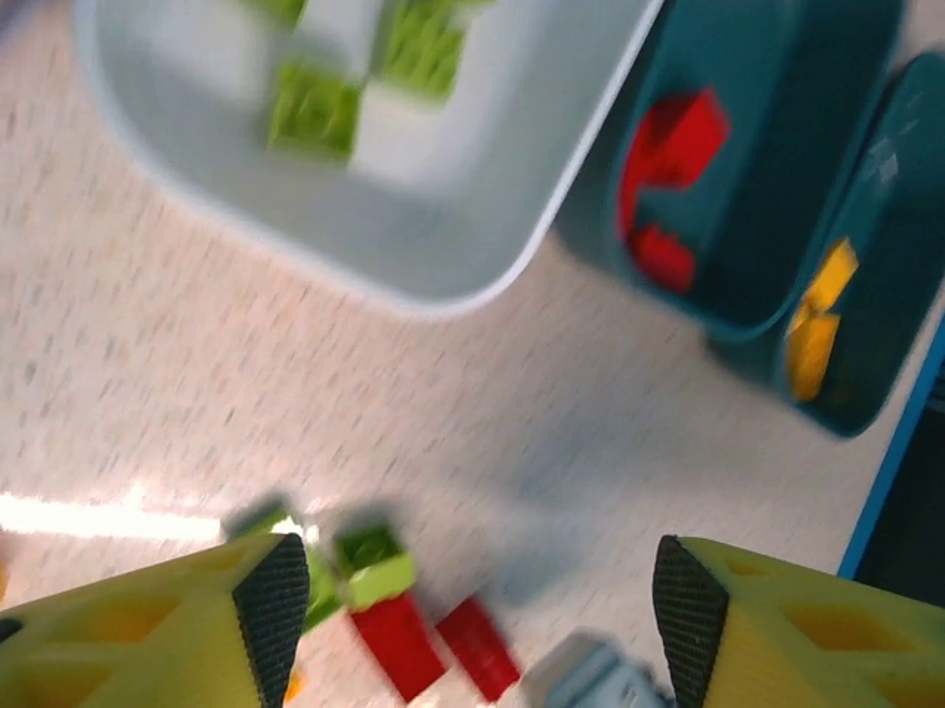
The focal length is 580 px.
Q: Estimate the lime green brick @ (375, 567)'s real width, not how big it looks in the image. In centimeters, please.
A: Looks like 3.2 cm.
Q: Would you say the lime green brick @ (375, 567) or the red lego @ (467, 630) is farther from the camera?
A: The red lego is more distant.
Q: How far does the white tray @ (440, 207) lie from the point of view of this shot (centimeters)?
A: I'd estimate 27.3 cm.
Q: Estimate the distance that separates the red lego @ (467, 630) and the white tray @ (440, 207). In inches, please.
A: The distance is about 9.4 in.
